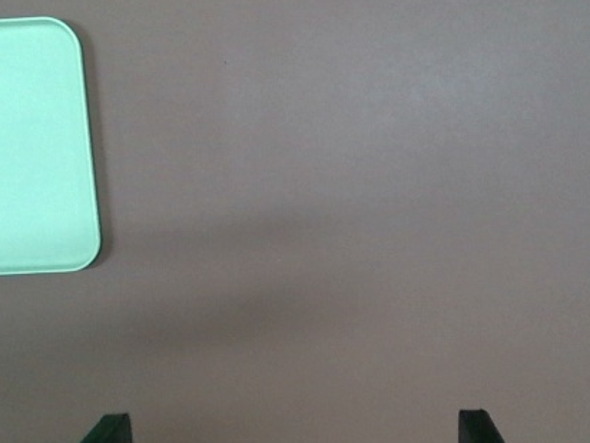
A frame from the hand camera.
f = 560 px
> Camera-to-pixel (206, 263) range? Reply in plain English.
The camera depth at pixel (206, 263) is 24.0 inches.
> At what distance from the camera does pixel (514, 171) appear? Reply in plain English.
Looking through the camera, pixel (514, 171) is about 22.4 inches away.
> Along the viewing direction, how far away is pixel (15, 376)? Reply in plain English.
From where the picture was taken, pixel (15, 376) is about 25.4 inches away.
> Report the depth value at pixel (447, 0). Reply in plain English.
Along the camera's viewing axis, pixel (447, 0) is 21.6 inches out.
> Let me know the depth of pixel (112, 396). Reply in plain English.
The camera sees pixel (112, 396) at a depth of 25.2 inches.
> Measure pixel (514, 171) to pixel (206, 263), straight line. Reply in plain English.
Straight-line distance, pixel (514, 171) to pixel (206, 263): 13.5 inches.
